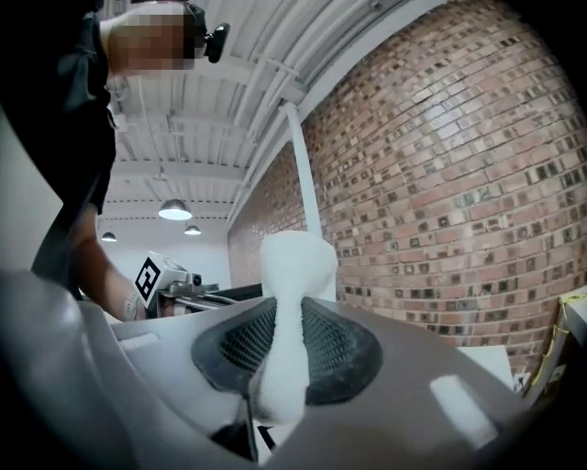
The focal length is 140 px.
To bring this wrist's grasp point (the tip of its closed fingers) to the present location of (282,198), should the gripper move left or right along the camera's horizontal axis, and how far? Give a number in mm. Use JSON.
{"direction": "left", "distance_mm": 128}

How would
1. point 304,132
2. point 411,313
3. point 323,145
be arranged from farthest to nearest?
point 304,132 → point 323,145 → point 411,313

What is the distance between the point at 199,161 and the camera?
7.507 feet

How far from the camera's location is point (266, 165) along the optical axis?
6.773ft

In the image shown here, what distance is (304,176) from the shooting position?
3.381 feet

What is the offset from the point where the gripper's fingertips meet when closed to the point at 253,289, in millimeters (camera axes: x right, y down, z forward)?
(-257, 326, 750)

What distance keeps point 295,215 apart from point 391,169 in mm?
1009

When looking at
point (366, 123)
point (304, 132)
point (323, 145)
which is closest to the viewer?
point (366, 123)

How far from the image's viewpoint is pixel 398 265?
25.02 inches

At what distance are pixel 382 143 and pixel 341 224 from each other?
0.595m

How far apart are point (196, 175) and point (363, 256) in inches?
120.89

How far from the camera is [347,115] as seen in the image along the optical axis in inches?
33.39

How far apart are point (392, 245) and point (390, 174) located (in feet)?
1.317

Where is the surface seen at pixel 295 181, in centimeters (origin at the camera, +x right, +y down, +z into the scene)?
(2.4, -56.5, 148.7)

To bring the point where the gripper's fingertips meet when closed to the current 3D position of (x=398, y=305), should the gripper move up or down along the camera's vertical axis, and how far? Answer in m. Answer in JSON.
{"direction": "down", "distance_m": 0.354}

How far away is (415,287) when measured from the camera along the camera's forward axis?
55.1 centimetres

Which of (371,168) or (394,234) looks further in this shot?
(371,168)

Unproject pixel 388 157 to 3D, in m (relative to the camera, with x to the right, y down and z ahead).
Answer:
(0.553, -0.436, 0.659)

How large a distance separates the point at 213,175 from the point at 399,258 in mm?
3169

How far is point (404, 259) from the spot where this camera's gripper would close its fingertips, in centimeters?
78.3

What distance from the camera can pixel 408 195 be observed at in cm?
59.4

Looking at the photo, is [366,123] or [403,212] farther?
[366,123]

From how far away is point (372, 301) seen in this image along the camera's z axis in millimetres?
741

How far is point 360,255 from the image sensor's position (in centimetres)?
83.5

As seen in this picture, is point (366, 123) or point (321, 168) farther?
point (321, 168)

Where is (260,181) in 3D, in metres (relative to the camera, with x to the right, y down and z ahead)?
(-0.610, -0.922, 2.394)

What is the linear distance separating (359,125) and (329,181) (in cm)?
47.3
